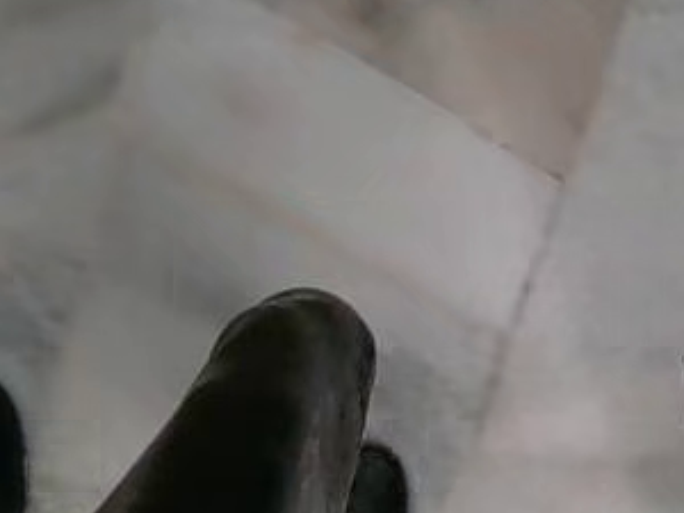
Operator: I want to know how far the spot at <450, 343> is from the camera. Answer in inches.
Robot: 25.6
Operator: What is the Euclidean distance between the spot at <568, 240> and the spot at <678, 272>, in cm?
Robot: 8.4
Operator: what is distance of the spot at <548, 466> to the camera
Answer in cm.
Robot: 64.0
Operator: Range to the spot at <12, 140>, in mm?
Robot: 680
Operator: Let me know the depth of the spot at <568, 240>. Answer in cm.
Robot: 64.9
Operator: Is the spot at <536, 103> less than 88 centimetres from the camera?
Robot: yes
